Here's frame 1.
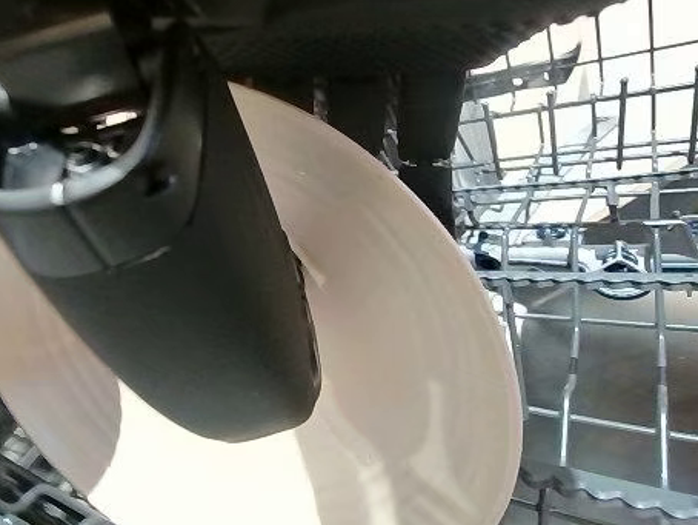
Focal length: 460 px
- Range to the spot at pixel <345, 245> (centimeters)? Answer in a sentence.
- Relative to the camera, the spot at pixel <345, 245> sits at a depth of 12.1 centimeters.
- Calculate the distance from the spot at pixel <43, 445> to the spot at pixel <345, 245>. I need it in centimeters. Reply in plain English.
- Straight-line distance, the spot at pixel <43, 445> to the spot at pixel <345, 245>: 14.4 centimeters.
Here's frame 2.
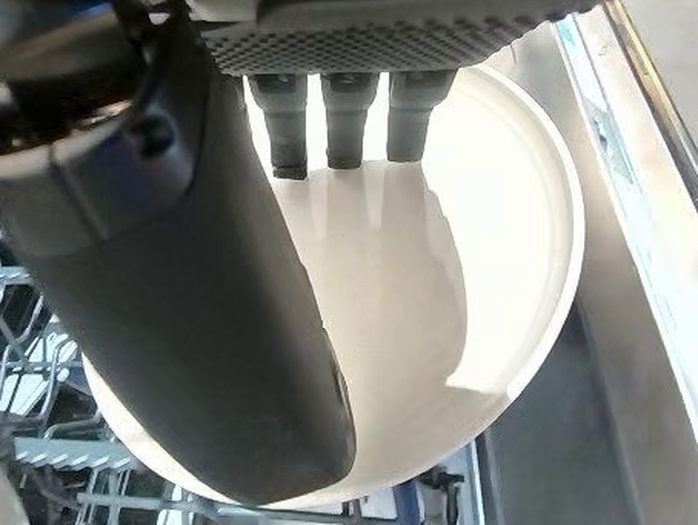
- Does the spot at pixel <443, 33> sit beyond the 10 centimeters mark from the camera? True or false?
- False.
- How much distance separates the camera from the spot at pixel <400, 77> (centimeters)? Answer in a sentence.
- Relative to the camera, the spot at pixel <400, 77> sits at a depth of 12.6 centimeters.
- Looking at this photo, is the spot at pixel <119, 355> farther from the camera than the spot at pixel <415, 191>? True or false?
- False.
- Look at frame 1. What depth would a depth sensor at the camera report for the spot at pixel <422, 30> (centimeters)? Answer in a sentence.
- The range from the camera to the spot at pixel <422, 30> is 6.2 centimeters.
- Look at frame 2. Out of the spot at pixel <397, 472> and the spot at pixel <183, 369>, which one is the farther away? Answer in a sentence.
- Checking the spot at pixel <397, 472> against the spot at pixel <183, 369>, the farther from the camera turns out to be the spot at pixel <397, 472>.
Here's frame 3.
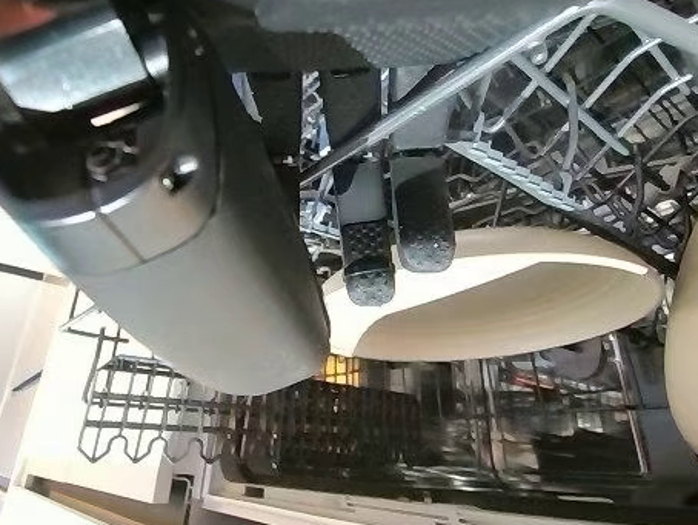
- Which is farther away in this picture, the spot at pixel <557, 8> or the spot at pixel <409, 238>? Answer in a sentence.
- Between the spot at pixel <409, 238> and the spot at pixel <557, 8>, the one that lies farther from the camera is the spot at pixel <409, 238>.
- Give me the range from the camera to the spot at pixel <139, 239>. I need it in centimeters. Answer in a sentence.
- Seen from the camera, the spot at pixel <139, 239> lies at a depth of 6.1 centimeters.
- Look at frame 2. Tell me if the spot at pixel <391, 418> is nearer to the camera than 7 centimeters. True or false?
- False.
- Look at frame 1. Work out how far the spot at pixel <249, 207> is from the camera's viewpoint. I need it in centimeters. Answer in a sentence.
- In camera coordinates, the spot at pixel <249, 207> has a depth of 6.6 centimeters.
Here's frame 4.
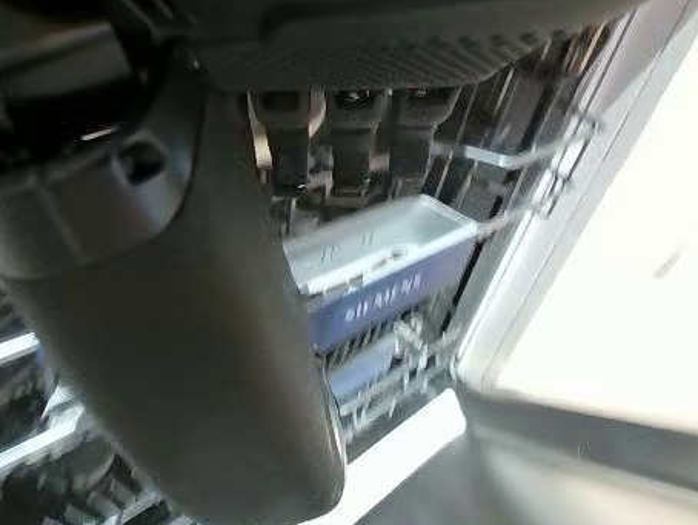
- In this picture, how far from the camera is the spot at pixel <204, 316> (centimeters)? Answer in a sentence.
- Measured from the camera, the spot at pixel <204, 316> is 6.2 centimeters away.
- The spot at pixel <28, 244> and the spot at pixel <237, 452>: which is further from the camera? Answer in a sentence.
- Of the spot at pixel <28, 244> and the spot at pixel <237, 452>, the one farther from the camera is the spot at pixel <237, 452>.
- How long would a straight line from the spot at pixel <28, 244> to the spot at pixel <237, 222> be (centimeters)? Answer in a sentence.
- Taking depth into account, the spot at pixel <28, 244> and the spot at pixel <237, 222> are 2.5 centimeters apart.
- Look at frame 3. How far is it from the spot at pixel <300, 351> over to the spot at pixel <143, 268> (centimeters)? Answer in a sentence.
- The 3D distance between the spot at pixel <300, 351> and the spot at pixel <143, 268> comes to 5.0 centimeters.
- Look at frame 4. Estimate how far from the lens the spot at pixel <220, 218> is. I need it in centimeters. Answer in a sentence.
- Measured from the camera, the spot at pixel <220, 218> is 5.9 centimeters away.
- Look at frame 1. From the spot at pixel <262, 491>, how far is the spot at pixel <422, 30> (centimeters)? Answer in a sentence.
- The spot at pixel <262, 491> and the spot at pixel <422, 30> are 17.2 centimeters apart.
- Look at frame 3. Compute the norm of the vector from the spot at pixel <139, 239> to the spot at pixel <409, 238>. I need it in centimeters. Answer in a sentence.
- The 3D distance between the spot at pixel <139, 239> and the spot at pixel <409, 238> comes to 7.9 centimeters.
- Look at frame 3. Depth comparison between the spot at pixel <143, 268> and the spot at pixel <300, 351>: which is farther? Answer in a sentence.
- Between the spot at pixel <143, 268> and the spot at pixel <300, 351>, the object deeper in the scene is the spot at pixel <300, 351>.
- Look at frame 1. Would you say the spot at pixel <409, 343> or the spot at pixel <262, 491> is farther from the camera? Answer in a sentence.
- Between the spot at pixel <262, 491> and the spot at pixel <409, 343>, the one that lies farther from the camera is the spot at pixel <262, 491>.
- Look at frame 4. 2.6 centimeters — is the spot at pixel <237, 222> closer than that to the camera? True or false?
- False.
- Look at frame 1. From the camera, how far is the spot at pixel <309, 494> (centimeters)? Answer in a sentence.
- The image puts the spot at pixel <309, 494> at a depth of 17.3 centimeters.
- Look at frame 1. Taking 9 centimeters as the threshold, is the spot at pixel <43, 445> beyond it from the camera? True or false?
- True.
